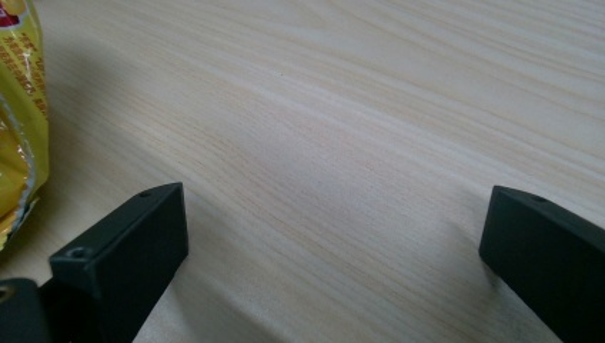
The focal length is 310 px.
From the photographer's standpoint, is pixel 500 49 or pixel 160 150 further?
pixel 500 49

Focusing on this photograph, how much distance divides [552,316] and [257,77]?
0.12 meters

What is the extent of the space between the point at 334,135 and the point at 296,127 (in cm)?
1.5

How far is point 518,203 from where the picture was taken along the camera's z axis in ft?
0.23

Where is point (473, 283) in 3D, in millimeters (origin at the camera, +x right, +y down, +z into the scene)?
(52, 34, 94)

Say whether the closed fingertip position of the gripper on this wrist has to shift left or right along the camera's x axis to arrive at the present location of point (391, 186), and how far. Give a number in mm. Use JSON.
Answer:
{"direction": "right", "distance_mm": 23}

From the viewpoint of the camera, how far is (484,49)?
13.8 centimetres

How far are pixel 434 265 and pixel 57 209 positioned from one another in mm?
126

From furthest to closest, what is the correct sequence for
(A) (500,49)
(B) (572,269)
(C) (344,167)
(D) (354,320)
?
(A) (500,49) → (C) (344,167) → (D) (354,320) → (B) (572,269)

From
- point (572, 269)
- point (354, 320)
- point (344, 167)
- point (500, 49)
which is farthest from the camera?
point (500, 49)

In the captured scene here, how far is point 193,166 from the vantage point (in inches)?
4.42

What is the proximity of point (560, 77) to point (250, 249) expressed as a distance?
0.475 feet

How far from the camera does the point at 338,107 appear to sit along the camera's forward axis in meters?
0.12

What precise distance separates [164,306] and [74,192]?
5.3 centimetres

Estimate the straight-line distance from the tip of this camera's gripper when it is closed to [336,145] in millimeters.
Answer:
17

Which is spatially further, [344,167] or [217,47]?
[217,47]

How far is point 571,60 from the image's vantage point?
0.442 ft

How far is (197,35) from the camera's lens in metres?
0.14

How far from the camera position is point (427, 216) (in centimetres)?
10.4

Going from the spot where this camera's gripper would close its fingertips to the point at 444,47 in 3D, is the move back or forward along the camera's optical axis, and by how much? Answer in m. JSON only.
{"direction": "forward", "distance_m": 0.026}

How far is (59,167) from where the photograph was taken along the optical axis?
0.11m

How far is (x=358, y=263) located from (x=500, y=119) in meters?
0.08

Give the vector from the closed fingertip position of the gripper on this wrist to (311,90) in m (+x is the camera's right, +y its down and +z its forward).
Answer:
(-0.005, -0.040, 0.015)

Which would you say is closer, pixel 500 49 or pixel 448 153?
pixel 448 153

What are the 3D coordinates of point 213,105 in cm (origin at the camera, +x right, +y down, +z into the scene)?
(-3.6, -2.7, 12.4)

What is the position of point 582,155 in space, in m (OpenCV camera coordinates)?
(0.104, -0.006, 0.114)

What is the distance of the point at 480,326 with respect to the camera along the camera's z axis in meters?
0.09
